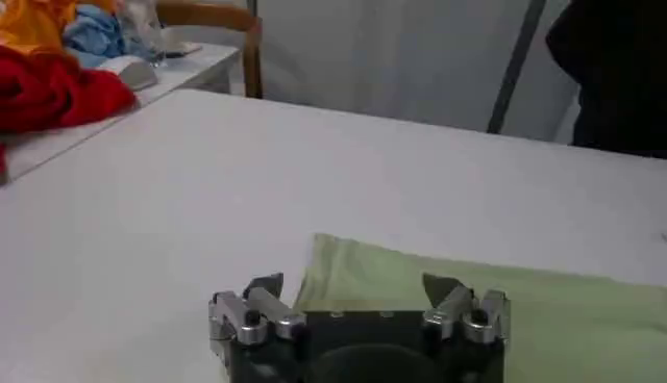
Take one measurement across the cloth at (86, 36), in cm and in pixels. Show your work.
True span: about 9.7 cm
Edges: (65, 46), (118, 22)
Span in pixels = sqrt((118 - 65)^2 + (46 - 22)^2) = 58 px
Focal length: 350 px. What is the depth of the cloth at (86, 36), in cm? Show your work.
Depth = focal length * true span / span in pixels = 350 * 9.7 / 58 = 58.5 cm
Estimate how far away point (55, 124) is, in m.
0.418
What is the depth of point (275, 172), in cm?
38.0
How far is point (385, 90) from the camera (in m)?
1.731
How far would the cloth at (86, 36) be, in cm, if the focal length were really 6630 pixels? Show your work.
Depth = focal length * true span / span in pixels = 6630 * 9.7 / 58 = 1108.8 cm
